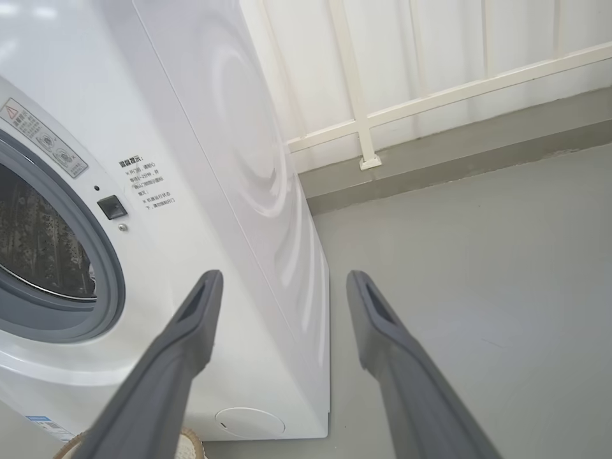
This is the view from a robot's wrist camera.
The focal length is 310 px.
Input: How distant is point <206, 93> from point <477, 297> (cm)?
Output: 55.4 centimetres
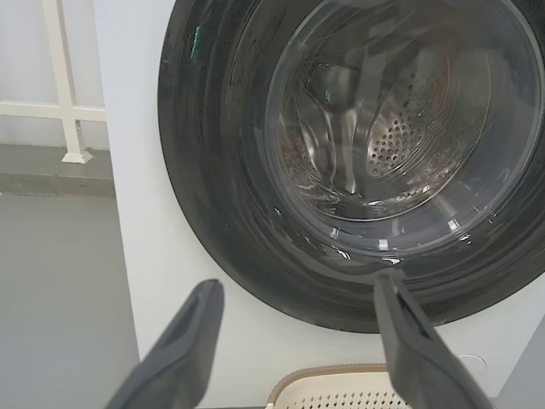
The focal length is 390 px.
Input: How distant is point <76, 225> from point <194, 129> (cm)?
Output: 68.1 centimetres
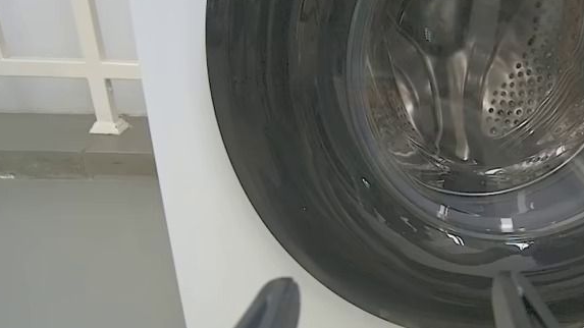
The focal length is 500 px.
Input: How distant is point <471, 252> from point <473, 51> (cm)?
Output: 16.5 centimetres
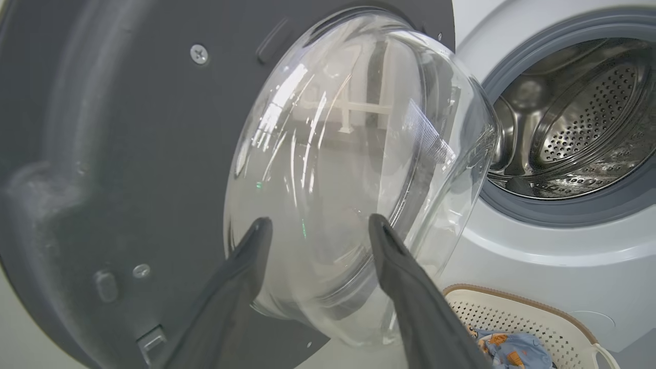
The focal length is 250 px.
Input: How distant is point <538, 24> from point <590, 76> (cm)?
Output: 34.0 centimetres
